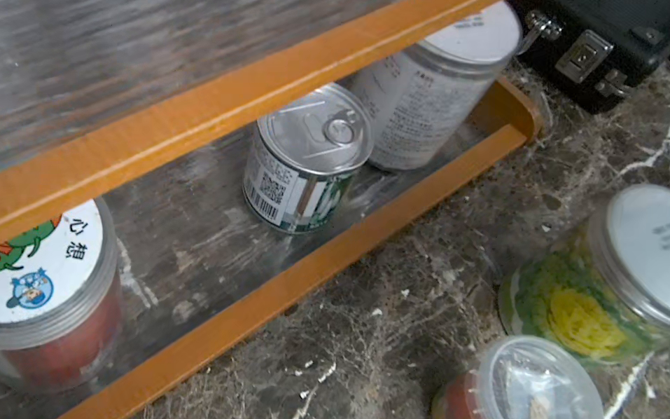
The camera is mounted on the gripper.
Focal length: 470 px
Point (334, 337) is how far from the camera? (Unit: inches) The depth is 12.6 in.
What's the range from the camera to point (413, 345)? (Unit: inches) That's 13.3 in.
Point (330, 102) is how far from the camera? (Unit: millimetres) It's roughly 324 mm from the lens.
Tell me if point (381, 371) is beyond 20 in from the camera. No
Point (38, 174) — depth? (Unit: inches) Its depth is about 5.4 in.
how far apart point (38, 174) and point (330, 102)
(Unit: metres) They're about 0.212 m apart.
